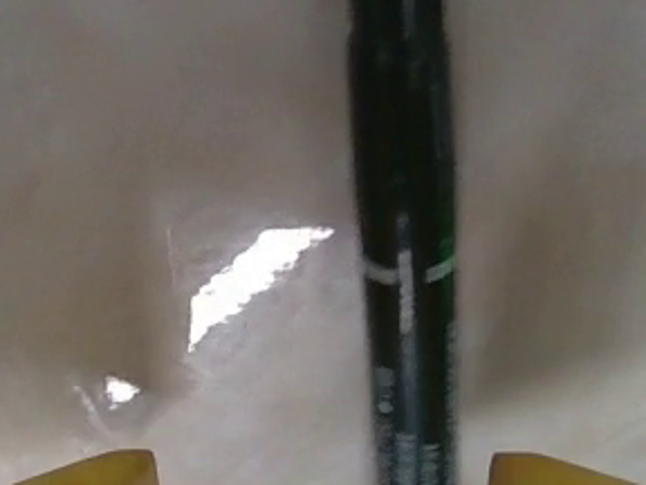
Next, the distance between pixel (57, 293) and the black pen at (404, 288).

About 1.4 inches.

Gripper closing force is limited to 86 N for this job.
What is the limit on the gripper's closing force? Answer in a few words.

86 N

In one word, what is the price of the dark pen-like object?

Unknown

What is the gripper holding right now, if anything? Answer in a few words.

Nothing, it is open.

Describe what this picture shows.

A dark, pen-like object with a pale band and light printing lies upright in the frame on a shiny, greyish surface with bright glare, and two yellow gripper tips show at the bottom edge.

